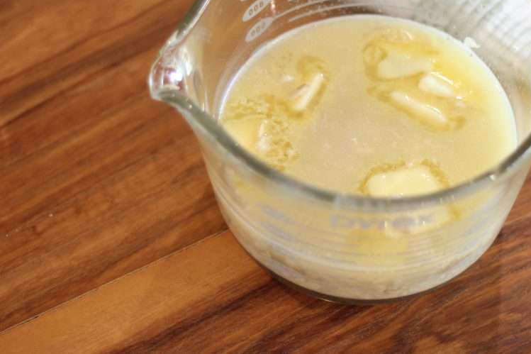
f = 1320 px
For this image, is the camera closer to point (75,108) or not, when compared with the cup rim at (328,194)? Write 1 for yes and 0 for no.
0
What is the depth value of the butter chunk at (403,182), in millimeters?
567 millimeters.
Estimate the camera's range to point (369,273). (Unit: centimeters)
55.2 centimeters.
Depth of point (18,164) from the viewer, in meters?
0.636 meters.
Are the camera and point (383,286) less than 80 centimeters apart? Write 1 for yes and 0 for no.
1
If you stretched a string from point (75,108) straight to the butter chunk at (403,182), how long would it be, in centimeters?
18.6 centimeters.
